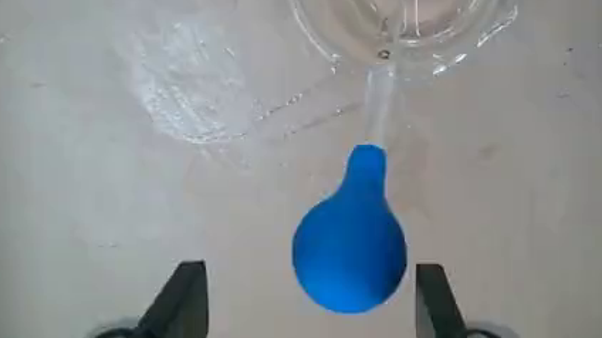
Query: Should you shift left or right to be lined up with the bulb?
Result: Right
